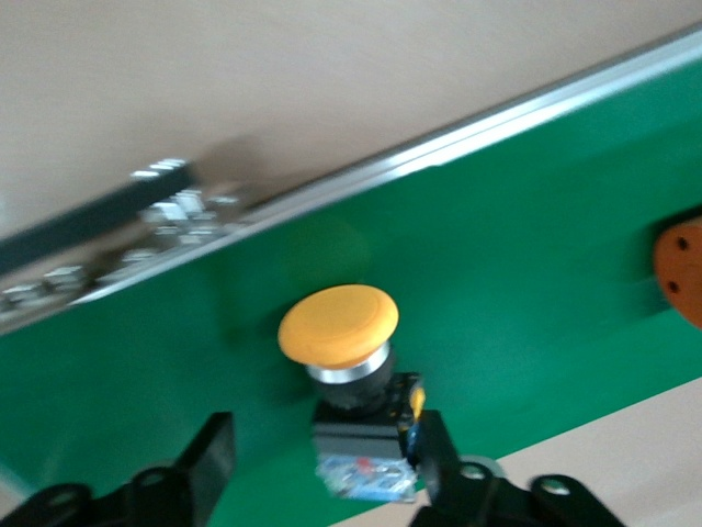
Question: How much should the claw move across and up or down to aim at the belt button at column 338, row 328?
a. 1 cm to the right and 4 cm down b. 1 cm to the right and 4 cm up
Answer: b

Question: What's the distance to the belt button at column 338, row 328 from the camera position?
a. 3 cm b. 8 cm c. 14 cm d. 4 cm
Answer: c

